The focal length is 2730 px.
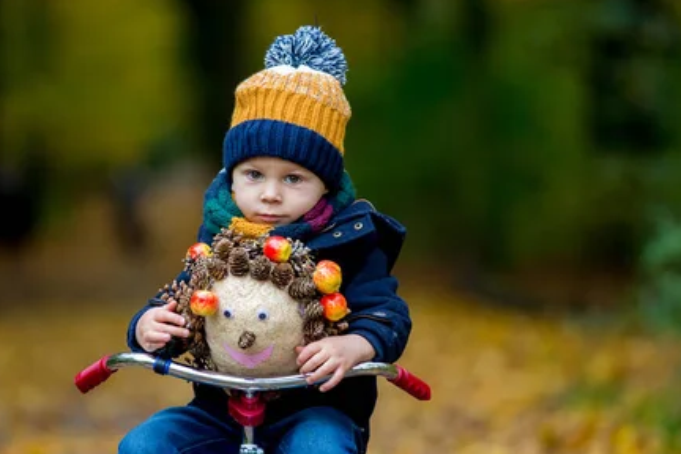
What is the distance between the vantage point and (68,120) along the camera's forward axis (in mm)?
40171

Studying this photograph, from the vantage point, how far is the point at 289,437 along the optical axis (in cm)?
667

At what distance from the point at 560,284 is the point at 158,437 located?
25154 mm

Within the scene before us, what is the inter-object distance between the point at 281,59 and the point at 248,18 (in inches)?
1388

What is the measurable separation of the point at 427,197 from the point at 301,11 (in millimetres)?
16314

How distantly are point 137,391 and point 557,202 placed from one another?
9611mm

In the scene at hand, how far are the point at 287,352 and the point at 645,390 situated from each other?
10.8 m

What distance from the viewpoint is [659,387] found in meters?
16.8

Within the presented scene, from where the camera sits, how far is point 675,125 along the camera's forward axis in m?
23.7

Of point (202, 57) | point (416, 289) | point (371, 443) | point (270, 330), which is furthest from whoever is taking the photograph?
point (202, 57)

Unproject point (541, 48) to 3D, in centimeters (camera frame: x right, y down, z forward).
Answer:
(182, -162, 2473)

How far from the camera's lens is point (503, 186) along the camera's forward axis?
106 feet

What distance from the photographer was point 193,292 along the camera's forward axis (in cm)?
653

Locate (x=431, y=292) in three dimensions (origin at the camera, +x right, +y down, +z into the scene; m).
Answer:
(1.08, 0.78, 32.41)

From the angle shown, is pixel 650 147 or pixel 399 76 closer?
pixel 650 147

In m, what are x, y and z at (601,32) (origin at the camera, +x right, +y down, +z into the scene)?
(2.31, -1.72, 24.17)

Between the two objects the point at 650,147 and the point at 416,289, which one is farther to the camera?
the point at 416,289

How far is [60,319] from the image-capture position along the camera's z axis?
3051 cm

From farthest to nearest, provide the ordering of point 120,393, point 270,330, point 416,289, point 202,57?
point 202,57
point 416,289
point 120,393
point 270,330

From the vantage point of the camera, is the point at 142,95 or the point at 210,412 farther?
the point at 142,95

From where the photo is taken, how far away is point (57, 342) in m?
26.8

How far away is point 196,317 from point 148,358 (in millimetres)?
212

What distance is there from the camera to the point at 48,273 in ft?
131
